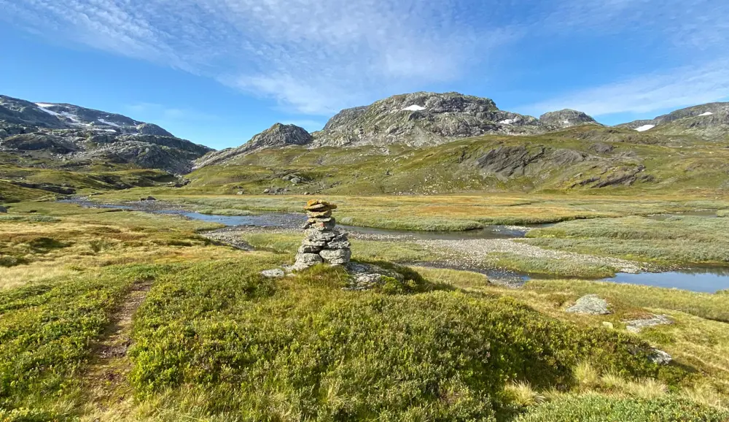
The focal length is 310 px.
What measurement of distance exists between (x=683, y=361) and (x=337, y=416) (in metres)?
15.4

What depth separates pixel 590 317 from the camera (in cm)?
1945

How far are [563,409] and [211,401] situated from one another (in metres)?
8.57

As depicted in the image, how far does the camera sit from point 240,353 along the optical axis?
9414 mm

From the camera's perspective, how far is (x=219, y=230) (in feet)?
241

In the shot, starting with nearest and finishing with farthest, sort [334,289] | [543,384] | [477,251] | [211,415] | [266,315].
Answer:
1. [211,415]
2. [543,384]
3. [266,315]
4. [334,289]
5. [477,251]

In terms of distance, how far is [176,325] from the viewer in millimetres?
10930

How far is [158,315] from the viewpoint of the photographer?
491 inches

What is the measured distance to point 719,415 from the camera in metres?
6.49

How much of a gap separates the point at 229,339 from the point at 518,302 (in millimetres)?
14713

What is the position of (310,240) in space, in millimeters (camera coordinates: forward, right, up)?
(19484, -3391, -1844)

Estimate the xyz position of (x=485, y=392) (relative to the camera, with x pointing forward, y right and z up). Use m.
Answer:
(9.09, 3.51, -5.27)

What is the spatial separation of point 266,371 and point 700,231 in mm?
78117

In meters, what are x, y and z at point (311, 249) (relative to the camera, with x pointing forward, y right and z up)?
(19.17, -3.25, -2.35)

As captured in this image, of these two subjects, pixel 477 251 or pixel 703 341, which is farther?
pixel 477 251

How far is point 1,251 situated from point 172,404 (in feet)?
152

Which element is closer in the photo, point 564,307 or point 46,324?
point 46,324

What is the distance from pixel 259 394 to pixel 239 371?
1.38 meters

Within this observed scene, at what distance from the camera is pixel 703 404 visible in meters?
7.11

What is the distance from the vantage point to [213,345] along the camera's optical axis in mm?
9672

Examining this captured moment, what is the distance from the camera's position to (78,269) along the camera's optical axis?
2817 centimetres

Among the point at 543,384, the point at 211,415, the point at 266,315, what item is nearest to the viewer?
the point at 211,415

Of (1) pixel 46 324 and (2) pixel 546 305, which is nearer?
(1) pixel 46 324
